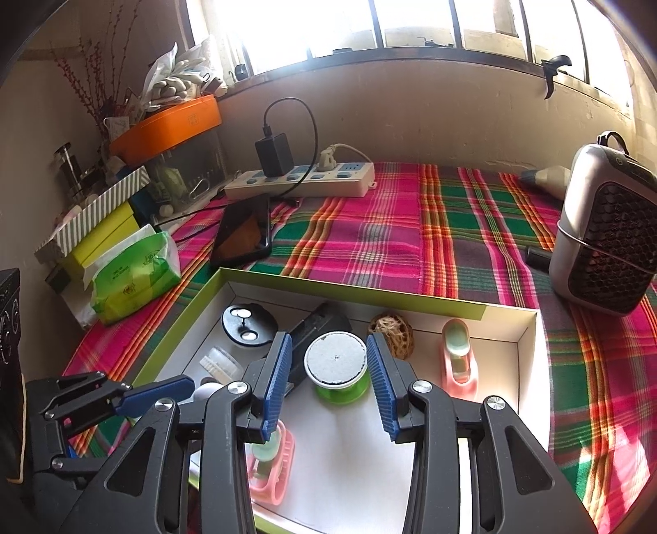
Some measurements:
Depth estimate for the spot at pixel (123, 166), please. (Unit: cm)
38.2 centimeters
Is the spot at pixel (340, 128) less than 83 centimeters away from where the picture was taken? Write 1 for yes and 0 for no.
1
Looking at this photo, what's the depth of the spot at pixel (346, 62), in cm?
33.2 centimeters
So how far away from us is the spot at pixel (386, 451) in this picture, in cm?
11.1 centimeters
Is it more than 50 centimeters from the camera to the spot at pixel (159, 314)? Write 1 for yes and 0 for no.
0
